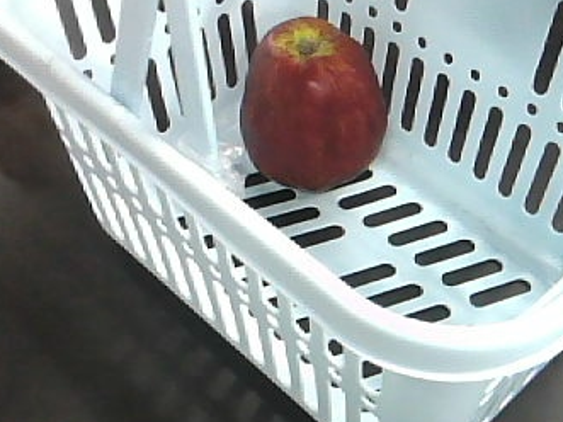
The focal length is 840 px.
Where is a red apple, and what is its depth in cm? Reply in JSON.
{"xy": [313, 111], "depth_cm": 39.7}
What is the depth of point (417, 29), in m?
0.401
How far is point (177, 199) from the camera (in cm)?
26.7
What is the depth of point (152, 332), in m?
0.402
